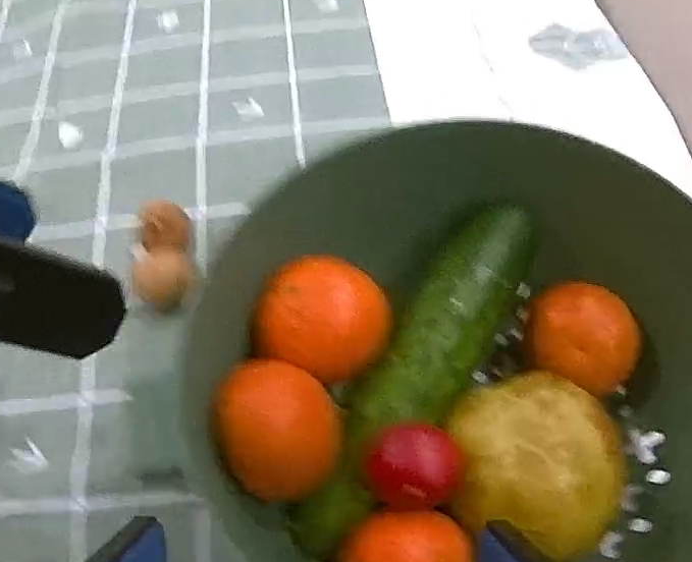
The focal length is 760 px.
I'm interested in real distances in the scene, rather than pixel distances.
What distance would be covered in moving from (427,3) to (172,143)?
0.613 feet

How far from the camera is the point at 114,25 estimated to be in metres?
0.457

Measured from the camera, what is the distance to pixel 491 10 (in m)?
0.452

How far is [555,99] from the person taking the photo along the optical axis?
40.2 centimetres

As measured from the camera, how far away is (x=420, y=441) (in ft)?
0.758

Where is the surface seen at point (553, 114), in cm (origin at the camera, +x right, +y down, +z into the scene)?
(11.1, -9.1, 39.4)

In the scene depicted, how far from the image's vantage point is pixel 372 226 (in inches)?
11.54

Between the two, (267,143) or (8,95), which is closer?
(267,143)

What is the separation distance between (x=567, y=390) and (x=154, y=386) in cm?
16.7

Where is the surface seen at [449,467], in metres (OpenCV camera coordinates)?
(0.032, 0.057, 0.227)

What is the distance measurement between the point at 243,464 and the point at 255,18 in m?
0.315

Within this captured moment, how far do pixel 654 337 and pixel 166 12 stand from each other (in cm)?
35.3

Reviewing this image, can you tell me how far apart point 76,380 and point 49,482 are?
1.85 inches

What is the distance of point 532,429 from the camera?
22.8 centimetres

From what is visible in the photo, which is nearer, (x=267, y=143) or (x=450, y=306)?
(x=450, y=306)

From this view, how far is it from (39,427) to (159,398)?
5.4 cm

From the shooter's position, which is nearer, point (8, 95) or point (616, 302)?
point (616, 302)

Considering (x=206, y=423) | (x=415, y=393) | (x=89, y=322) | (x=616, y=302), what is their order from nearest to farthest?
(x=89, y=322)
(x=206, y=423)
(x=415, y=393)
(x=616, y=302)

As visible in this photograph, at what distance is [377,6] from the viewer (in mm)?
455

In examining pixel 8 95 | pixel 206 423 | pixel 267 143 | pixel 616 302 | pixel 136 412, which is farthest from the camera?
pixel 8 95

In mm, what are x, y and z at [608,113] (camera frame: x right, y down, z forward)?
(143, -93, 393)

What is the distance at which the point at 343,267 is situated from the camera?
0.261 meters

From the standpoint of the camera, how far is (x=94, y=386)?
309 mm
